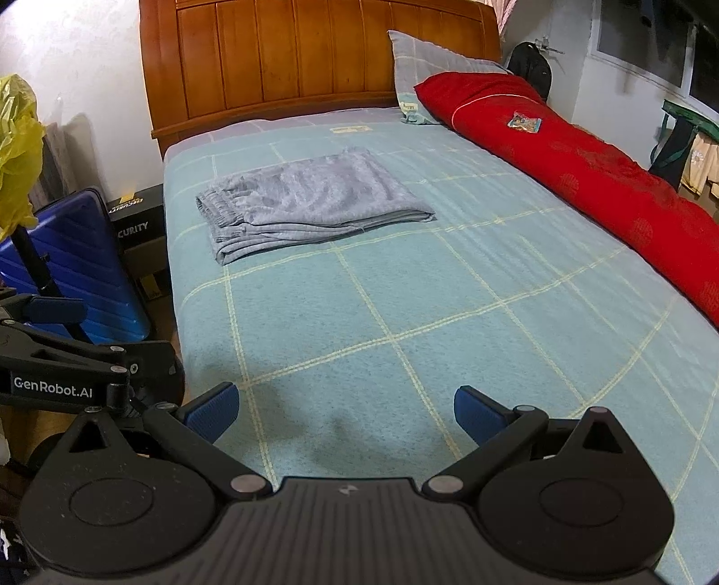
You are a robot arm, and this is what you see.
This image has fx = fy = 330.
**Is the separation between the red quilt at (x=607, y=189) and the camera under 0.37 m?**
no

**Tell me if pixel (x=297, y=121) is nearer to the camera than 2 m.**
yes

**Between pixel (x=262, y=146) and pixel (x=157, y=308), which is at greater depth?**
pixel (x=157, y=308)

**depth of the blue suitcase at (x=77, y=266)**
0.645 m

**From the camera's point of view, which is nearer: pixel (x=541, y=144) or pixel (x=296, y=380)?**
pixel (x=296, y=380)

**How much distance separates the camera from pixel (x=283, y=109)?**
0.948 m

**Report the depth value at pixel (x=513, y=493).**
0.052 m

